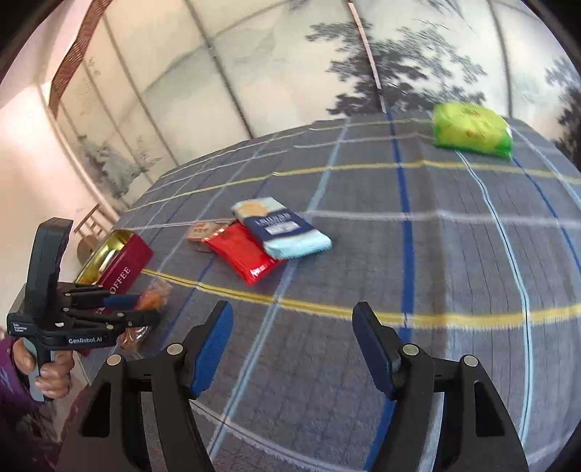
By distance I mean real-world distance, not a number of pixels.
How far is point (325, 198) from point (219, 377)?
221 mm

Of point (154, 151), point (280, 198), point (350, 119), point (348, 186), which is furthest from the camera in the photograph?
point (154, 151)

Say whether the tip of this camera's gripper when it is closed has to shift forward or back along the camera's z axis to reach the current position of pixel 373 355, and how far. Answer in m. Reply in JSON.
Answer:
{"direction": "back", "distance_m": 0.052}

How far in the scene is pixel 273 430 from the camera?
109 mm

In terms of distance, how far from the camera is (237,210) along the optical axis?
0.846ft

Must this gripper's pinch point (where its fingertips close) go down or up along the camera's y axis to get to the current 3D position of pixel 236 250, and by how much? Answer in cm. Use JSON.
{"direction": "up", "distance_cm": 3.2}

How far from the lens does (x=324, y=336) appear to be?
0.487 feet

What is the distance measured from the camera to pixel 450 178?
0.21m

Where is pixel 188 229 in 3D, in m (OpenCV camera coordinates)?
(-0.169, -0.028, 0.341)

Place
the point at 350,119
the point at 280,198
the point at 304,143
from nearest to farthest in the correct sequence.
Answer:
1. the point at 280,198
2. the point at 304,143
3. the point at 350,119

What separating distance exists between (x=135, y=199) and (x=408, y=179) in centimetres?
190.0

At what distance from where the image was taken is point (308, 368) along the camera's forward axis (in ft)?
0.44

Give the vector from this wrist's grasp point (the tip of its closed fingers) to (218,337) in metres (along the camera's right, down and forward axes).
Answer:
(-0.033, 0.003, -0.041)

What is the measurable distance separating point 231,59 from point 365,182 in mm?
697

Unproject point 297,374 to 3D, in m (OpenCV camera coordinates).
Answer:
(0.004, 0.087, 0.134)

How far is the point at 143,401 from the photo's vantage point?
5.58 inches

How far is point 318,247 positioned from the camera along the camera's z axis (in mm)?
203

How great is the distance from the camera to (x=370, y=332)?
0.09 metres

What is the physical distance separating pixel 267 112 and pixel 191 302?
0.71 metres

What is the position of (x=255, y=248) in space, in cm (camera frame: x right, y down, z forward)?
(-3.5, 0.2, 21.7)

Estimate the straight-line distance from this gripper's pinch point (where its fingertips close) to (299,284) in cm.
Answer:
6.0

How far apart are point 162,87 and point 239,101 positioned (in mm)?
407

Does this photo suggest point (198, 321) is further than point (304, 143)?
No

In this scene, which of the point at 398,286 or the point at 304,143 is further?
the point at 304,143

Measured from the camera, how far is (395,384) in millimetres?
58

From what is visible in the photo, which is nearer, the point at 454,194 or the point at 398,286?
the point at 398,286

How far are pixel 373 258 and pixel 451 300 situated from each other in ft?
0.25
